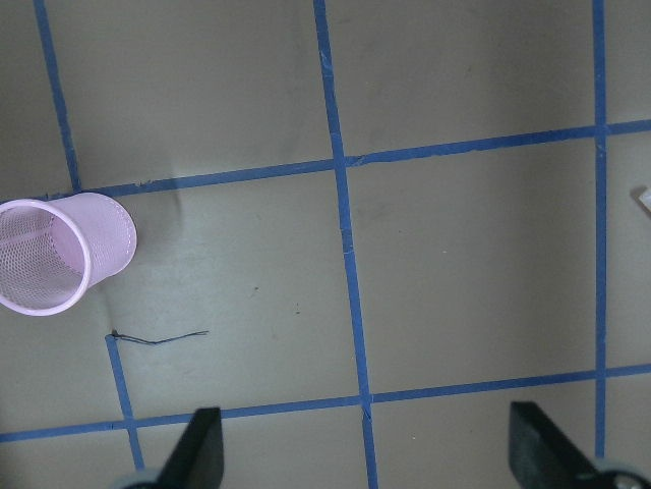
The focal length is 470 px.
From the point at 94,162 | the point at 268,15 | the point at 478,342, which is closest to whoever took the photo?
the point at 268,15

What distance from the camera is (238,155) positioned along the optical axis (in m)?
0.431

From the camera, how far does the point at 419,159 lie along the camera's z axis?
0.430 meters

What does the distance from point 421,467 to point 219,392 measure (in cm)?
22.6

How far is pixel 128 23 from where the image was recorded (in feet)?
1.343

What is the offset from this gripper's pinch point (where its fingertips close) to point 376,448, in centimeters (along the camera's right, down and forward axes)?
(3.7, 15.6, 33.1)

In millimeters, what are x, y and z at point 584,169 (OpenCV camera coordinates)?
(232, -66, 431)

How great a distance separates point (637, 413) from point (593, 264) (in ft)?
0.557

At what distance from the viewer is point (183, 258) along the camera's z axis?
0.452 meters

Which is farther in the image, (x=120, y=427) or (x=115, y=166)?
(x=120, y=427)

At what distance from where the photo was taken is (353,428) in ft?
1.595

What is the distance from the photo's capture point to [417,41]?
41.0 centimetres

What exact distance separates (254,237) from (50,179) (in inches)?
7.76

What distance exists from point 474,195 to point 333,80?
16.6 cm

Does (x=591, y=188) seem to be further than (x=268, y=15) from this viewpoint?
Yes

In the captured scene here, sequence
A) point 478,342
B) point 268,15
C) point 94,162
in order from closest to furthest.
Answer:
point 268,15
point 94,162
point 478,342

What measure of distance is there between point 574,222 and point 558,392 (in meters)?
0.175

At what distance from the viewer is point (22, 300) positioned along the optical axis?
369 mm

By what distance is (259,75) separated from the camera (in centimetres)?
41.7

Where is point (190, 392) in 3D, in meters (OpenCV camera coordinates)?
(-0.144, 0.154, 0.480)

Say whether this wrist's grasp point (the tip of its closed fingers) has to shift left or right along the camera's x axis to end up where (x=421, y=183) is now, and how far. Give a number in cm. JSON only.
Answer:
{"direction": "right", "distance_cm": 7.3}

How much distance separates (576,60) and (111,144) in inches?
16.65

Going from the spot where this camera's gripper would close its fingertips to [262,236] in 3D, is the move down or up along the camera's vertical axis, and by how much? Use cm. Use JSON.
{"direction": "up", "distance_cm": 6.4}

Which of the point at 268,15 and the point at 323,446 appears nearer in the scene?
the point at 268,15

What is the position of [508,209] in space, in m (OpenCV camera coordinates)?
(0.165, -0.030, 0.439)

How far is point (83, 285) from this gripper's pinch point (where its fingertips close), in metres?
0.280

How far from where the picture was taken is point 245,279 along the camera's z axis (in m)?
0.455
